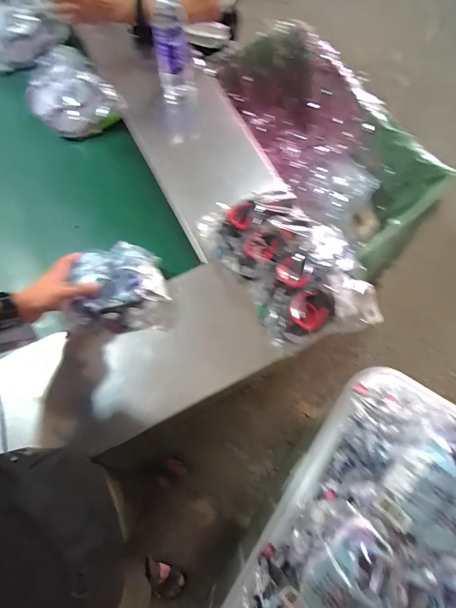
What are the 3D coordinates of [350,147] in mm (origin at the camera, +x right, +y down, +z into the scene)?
(381, -487, 1113)

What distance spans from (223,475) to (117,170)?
1.063m

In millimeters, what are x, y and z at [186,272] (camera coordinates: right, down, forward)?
(-86, -65, 744)

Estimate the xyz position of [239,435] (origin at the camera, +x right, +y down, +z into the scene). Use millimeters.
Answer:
(43, 481, 1314)

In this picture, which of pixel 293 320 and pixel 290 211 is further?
pixel 290 211

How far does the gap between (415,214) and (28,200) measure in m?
0.949

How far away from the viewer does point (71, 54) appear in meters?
0.838

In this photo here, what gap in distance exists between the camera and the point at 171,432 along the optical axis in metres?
1.297

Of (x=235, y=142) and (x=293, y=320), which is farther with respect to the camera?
(x=235, y=142)

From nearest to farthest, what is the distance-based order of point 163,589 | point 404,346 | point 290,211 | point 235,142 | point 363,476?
point 363,476 < point 290,211 < point 235,142 < point 163,589 < point 404,346

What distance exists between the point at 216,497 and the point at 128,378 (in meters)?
0.824

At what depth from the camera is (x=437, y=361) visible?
55.61 inches

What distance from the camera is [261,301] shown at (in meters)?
0.700

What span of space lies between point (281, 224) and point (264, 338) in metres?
0.224

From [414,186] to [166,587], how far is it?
1465 mm

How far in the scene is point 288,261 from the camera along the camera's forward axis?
687mm

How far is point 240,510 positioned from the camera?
1.238 m

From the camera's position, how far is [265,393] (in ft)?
4.511

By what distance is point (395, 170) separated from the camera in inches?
40.98

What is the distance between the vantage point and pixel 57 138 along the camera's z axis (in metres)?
0.874

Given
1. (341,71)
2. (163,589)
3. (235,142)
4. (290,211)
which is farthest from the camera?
(163,589)

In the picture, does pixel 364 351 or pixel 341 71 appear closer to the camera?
pixel 341 71

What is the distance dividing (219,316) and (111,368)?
0.745 ft
